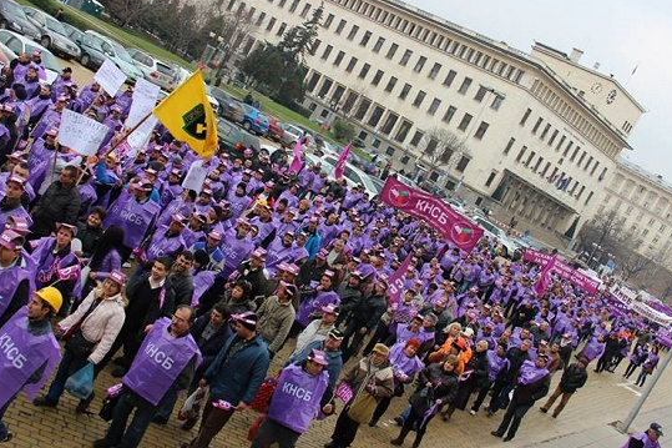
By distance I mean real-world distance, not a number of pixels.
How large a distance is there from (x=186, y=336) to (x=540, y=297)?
59.0ft

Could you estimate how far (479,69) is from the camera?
255ft

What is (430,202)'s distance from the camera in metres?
19.4

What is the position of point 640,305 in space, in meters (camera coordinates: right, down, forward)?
(14.03, 3.74, 33.89)

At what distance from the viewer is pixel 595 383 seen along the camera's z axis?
22402 millimetres

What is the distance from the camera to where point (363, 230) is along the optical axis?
18.5m

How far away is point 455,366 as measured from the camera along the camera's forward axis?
33.9ft

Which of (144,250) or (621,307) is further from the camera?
(621,307)

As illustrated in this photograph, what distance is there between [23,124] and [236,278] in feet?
17.8

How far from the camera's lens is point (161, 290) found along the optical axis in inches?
318

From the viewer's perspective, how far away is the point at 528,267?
3336 cm

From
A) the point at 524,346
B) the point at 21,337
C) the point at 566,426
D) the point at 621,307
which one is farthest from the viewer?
the point at 621,307

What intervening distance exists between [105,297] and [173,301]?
1.46 metres

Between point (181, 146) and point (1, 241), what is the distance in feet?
33.7

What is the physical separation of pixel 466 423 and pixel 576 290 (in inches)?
897

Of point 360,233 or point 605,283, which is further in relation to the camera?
point 605,283

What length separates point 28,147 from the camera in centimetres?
1130

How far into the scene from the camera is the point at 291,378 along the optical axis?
7650mm

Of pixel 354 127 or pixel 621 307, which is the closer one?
pixel 621 307

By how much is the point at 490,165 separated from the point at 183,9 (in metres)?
34.6

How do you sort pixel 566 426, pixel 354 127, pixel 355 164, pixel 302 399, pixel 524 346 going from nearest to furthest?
1. pixel 302 399
2. pixel 524 346
3. pixel 566 426
4. pixel 355 164
5. pixel 354 127

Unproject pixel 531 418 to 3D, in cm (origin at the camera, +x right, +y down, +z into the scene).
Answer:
(409, 406, 1540)

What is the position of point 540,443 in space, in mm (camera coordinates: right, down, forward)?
(3815, 4093, 13752)
